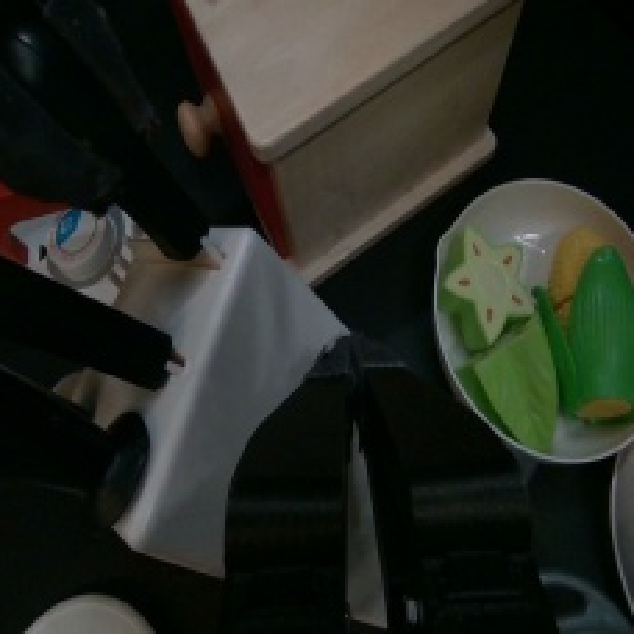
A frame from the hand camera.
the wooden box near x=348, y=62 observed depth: 17.4 cm
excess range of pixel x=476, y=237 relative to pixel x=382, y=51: 5.8 cm
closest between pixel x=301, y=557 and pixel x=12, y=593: pixel x=301, y=557
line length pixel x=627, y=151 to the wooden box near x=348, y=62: 21.2 cm
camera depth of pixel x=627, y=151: 27.3 cm
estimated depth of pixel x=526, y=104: 29.4 cm
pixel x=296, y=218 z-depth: 22.3 cm
